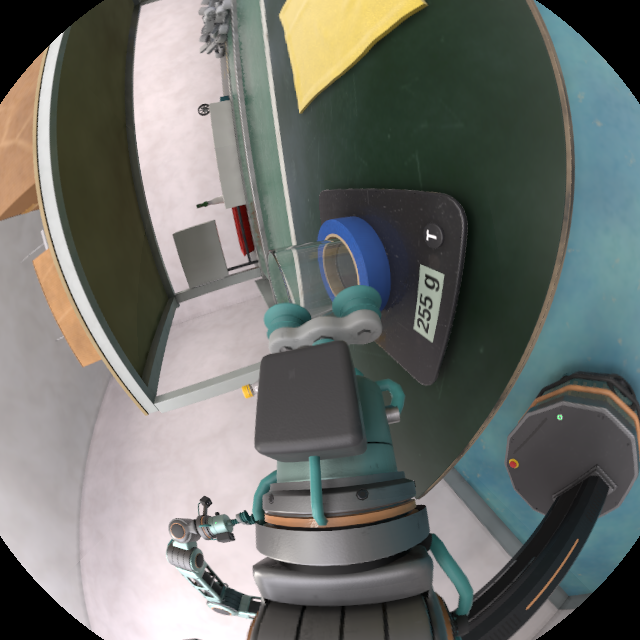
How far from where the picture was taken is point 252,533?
101.7 cm

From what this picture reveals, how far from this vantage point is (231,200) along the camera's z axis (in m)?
0.988

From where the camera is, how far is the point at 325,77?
0.167 meters

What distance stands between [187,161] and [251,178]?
2947 millimetres

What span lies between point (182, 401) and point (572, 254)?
4.180ft

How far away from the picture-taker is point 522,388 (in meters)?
0.699

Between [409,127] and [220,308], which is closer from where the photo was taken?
[409,127]

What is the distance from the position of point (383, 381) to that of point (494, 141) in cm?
15.4

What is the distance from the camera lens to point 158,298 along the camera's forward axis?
917 mm

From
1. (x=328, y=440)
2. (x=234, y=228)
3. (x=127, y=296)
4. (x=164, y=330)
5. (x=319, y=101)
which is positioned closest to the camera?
(x=328, y=440)

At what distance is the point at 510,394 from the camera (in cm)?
76.6

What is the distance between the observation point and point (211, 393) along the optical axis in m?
0.586

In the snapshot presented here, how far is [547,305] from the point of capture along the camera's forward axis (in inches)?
3.55

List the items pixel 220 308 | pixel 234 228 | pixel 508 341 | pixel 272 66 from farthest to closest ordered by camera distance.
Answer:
pixel 220 308, pixel 234 228, pixel 272 66, pixel 508 341

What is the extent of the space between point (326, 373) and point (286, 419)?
1.8cm

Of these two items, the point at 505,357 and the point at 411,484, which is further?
the point at 505,357

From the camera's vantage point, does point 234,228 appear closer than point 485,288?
No

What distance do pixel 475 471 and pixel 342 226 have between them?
5.427ft

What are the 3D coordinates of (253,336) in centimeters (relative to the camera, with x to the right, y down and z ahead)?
(-85.9, 21.3, 292.1)

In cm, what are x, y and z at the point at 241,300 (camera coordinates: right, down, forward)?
(-134.0, -33.3, 381.1)

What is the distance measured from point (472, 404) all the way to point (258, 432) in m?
0.190

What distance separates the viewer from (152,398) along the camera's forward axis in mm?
524

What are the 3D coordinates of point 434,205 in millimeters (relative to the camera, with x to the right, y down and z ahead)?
(76, -76, 128)
